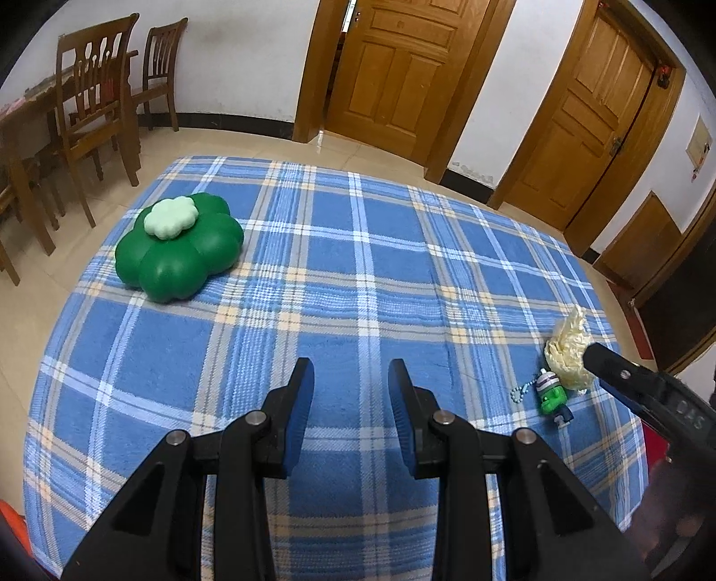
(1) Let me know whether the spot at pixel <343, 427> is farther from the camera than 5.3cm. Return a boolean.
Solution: true
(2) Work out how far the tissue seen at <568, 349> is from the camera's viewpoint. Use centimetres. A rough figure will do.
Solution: about 16cm
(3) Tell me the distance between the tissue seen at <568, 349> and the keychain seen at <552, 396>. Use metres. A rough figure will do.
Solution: about 0.04m
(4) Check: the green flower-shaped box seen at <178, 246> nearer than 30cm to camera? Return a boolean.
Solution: true
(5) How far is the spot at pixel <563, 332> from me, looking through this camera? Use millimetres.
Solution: about 169mm
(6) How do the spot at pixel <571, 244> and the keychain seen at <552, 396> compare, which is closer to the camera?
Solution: the keychain seen at <552, 396>
